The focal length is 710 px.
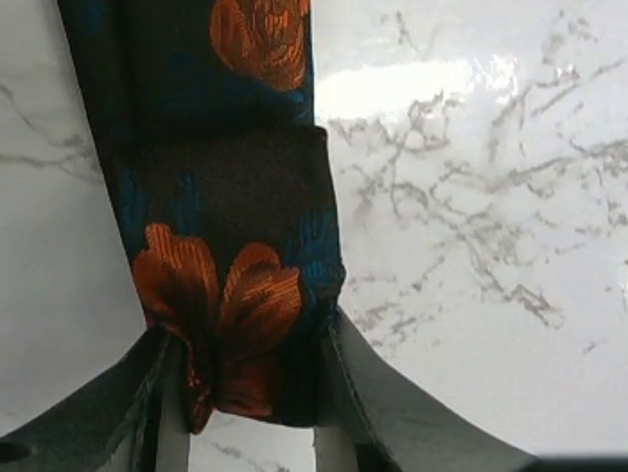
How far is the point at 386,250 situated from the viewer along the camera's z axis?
0.161 meters

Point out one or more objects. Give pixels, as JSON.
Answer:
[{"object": "tie", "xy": [223, 280]}]

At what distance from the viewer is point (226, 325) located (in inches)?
4.60

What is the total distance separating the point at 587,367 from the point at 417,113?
0.088m

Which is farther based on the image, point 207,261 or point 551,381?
point 551,381

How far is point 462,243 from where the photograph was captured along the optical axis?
16.5 cm

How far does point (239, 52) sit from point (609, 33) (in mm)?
80

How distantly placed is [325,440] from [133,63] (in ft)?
0.237

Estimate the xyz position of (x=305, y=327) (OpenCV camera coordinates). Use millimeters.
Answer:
(-2, 15, 120)

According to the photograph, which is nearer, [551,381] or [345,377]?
[345,377]

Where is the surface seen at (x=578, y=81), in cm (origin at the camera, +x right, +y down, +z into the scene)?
(5.6, -3.3, 15.4)

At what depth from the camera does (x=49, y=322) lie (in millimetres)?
149

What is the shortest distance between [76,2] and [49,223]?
45mm

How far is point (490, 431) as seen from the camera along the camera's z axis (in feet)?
0.629

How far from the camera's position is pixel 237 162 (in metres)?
0.119

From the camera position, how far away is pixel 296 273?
116mm

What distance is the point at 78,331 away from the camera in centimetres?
15.2

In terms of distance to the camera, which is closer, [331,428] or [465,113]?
[331,428]
